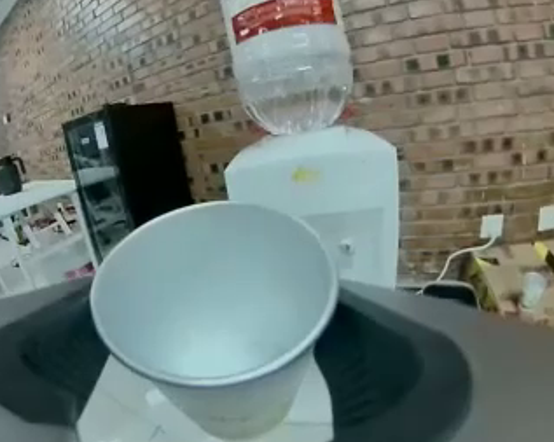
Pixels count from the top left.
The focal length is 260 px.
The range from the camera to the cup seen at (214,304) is 0.114 meters.
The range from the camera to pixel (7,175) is 0.900 meters.
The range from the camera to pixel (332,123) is 0.502 meters.
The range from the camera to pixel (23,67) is 1.280 meters.
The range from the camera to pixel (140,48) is 0.949 meters.
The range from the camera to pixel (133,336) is 0.088 meters.
